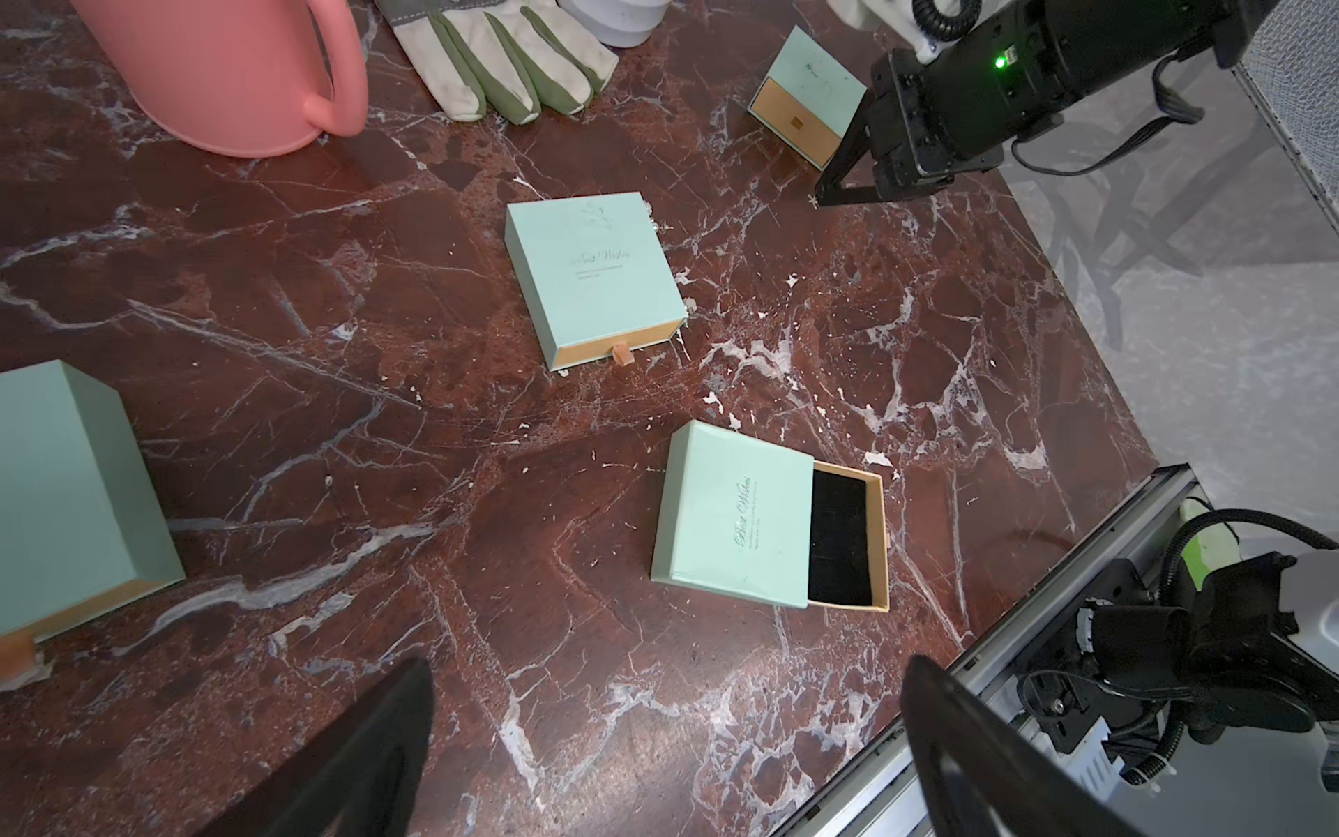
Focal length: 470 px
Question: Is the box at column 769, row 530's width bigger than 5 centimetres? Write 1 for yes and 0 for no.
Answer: 1

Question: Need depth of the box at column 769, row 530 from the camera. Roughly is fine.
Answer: ~29 centimetres

